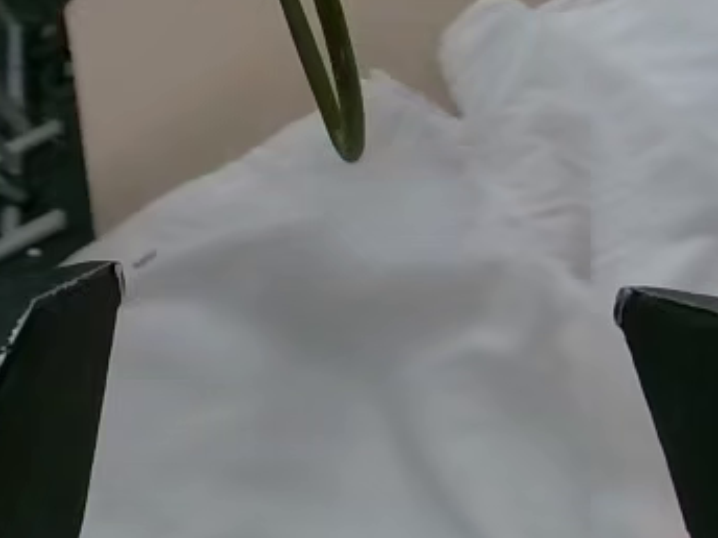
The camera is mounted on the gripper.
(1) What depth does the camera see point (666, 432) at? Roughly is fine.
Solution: 10 centimeters or so.
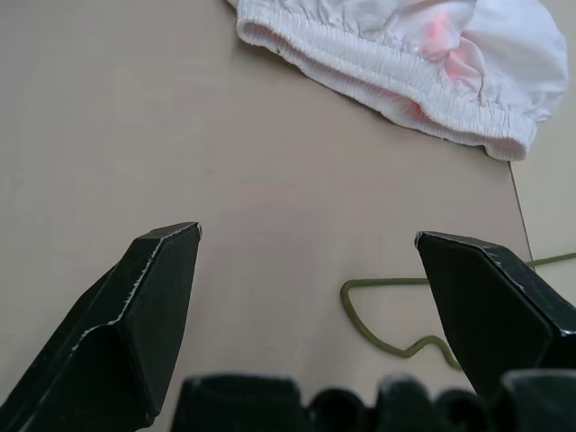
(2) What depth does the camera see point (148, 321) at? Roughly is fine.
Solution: 6 centimeters or so.
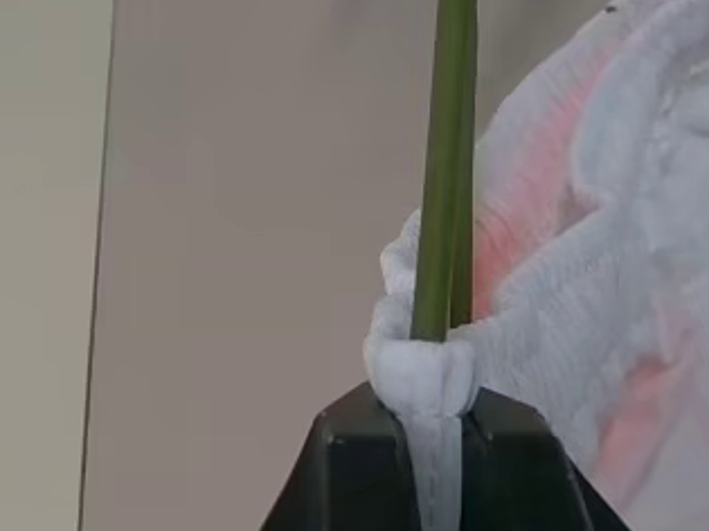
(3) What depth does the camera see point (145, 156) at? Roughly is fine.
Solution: 36 centimeters or so.
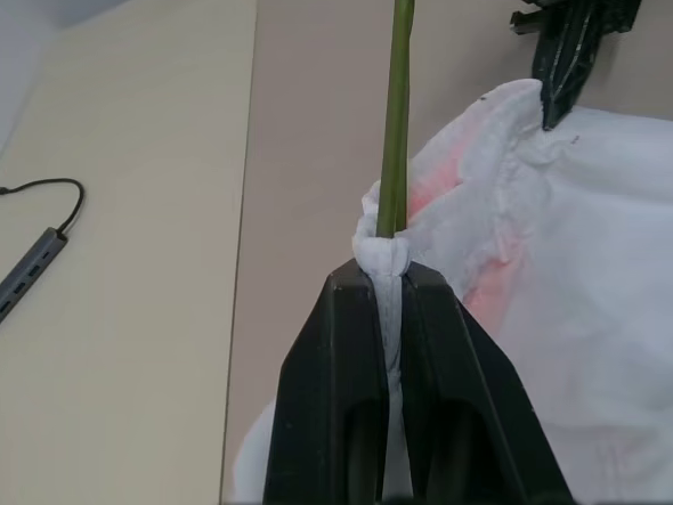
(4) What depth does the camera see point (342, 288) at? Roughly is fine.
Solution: 8 centimeters or so.
